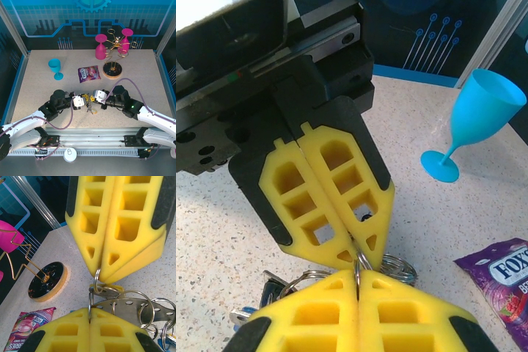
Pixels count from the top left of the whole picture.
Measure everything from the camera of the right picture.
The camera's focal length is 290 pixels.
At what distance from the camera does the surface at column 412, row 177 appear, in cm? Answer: 47.0 centimetres.
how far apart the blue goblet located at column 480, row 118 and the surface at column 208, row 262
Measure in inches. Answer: 14.7 inches.
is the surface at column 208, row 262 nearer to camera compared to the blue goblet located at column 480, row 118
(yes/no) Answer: Yes.
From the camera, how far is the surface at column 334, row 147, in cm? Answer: 11.2 centimetres.
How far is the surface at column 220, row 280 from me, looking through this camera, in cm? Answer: 28.0 centimetres.
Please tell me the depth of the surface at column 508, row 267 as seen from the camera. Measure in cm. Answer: 36.7 centimetres.
